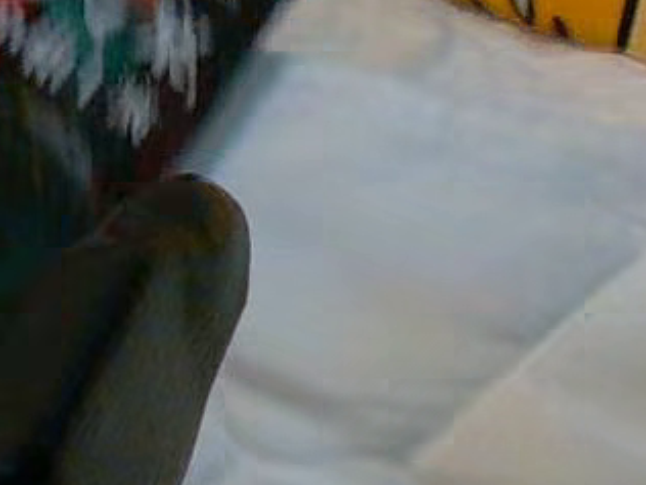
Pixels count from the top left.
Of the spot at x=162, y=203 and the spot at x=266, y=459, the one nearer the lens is the spot at x=162, y=203.
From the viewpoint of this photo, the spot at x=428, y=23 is 334 mm away.
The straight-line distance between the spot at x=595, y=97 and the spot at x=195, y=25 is 157 mm.
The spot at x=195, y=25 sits 207 mm from the camera.
